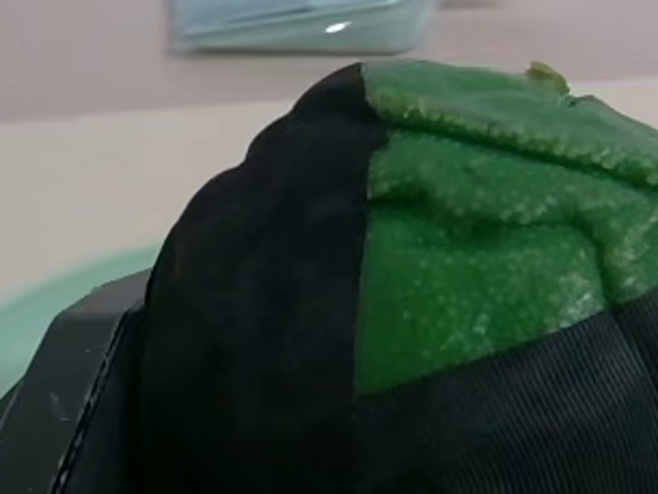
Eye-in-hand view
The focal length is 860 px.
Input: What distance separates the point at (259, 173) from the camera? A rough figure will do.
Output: 70 millimetres
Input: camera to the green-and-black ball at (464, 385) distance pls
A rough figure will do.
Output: 58 millimetres
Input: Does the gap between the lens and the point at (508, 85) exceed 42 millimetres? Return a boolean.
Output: True
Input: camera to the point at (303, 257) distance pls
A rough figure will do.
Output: 63 millimetres
